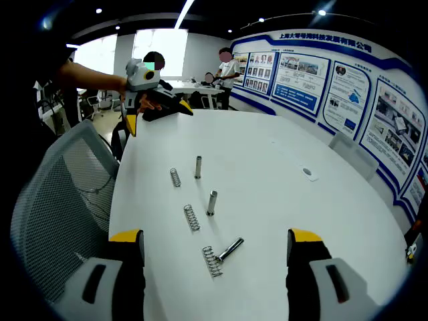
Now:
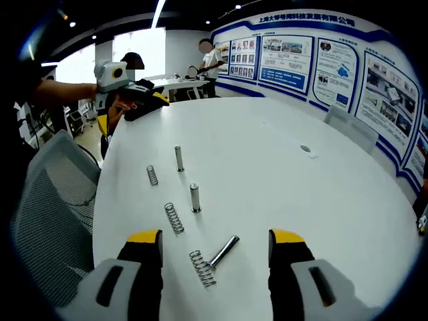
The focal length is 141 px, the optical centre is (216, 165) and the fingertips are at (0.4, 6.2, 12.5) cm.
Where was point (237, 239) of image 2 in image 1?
[242, 241]
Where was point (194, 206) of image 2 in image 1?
[208, 210]
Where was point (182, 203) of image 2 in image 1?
[199, 206]
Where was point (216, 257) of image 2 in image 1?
[224, 252]
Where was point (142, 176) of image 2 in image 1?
[160, 177]
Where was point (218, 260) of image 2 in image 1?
[225, 255]
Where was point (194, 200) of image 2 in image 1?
[210, 205]
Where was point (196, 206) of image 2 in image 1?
[210, 211]
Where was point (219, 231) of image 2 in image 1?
[228, 232]
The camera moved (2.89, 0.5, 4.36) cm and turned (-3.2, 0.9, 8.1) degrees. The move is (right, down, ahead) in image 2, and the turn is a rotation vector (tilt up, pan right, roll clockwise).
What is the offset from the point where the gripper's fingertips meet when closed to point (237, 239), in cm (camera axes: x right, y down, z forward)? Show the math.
In image 1: (242, 241)
Lens distortion: too large to triangulate
Depth ≈ 17.7 cm
Right of the camera ≈ 3.0 cm
Down from the camera ≈ 10.5 cm
Offset = (right, down, depth) - fingertips = (3.0, 10.5, 17.7) - (0.4, 6.2, 12.5) = (2.6, 4.3, 5.2) cm
Would closing now pinch that exact spot? no
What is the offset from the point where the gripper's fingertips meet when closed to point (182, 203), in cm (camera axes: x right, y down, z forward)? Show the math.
In image 1: (199, 206)
Lens distortion: too large to triangulate
Depth ≈ 22.9 cm
Right of the camera ≈ -5.7 cm
Down from the camera ≈ 6.5 cm
Offset = (right, down, depth) - fingertips = (-5.7, 6.5, 22.9) - (0.4, 6.2, 12.5) = (-6.1, 0.3, 10.4) cm
Would closing now pinch that exact spot? no
